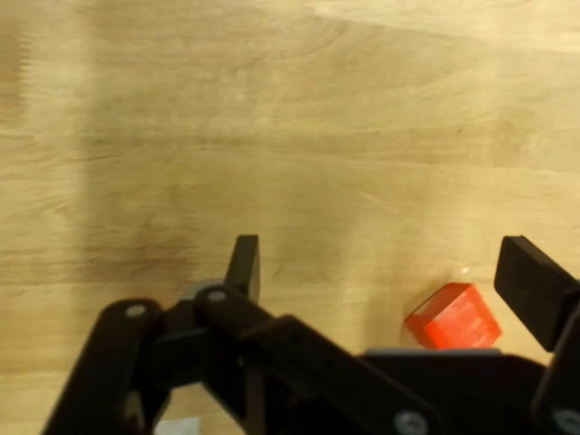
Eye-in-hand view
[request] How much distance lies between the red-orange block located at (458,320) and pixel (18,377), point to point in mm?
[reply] 247 mm
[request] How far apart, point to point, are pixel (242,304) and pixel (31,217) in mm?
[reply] 164 mm
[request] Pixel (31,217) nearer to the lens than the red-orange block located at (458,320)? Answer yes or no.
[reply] yes
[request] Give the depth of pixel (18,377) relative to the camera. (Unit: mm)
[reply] 233 mm
